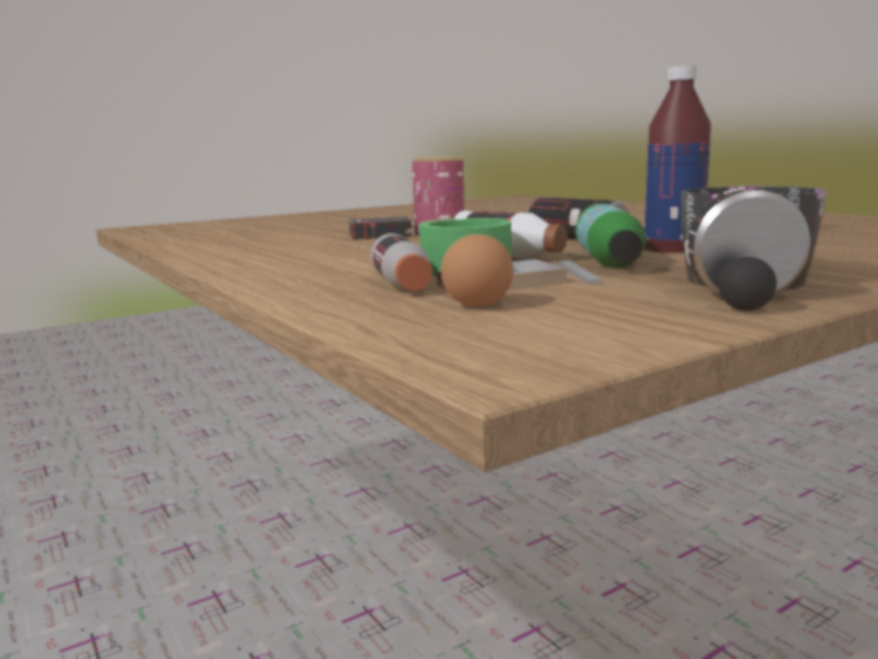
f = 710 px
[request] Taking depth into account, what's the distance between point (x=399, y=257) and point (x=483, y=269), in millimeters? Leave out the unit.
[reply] 106
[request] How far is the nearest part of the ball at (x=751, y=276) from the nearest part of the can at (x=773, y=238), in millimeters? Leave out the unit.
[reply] 4
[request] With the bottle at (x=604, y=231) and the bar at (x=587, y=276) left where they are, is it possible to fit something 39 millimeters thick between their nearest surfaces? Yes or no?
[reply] No
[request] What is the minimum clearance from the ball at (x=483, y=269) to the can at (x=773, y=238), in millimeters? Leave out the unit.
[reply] 138
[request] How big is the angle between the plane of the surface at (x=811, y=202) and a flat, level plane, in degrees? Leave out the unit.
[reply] 88
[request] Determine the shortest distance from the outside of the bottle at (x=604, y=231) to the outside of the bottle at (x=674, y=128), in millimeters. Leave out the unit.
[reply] 29
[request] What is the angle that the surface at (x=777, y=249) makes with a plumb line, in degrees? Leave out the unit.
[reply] 0
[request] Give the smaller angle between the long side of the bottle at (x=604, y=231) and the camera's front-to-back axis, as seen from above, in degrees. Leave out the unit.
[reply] 4
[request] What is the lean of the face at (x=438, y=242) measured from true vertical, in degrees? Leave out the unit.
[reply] 0
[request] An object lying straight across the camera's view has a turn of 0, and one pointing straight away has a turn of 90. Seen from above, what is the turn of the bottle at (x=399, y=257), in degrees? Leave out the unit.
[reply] 76
